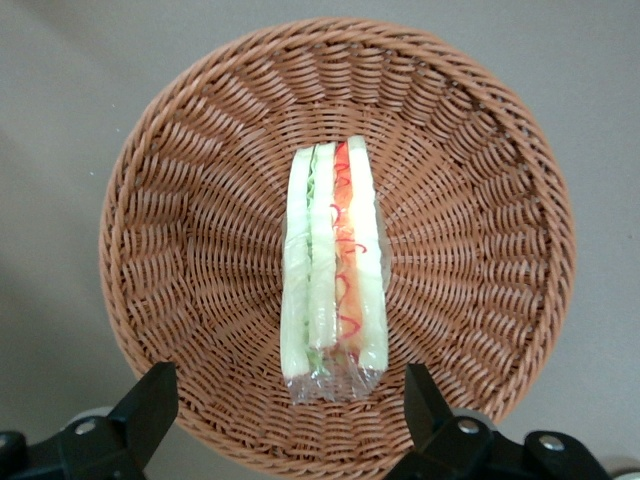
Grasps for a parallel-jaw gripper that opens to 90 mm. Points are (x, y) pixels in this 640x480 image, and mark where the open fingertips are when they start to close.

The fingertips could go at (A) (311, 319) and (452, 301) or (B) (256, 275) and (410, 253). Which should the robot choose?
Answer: B

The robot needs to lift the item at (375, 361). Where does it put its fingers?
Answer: [[263, 260], [402, 254]]

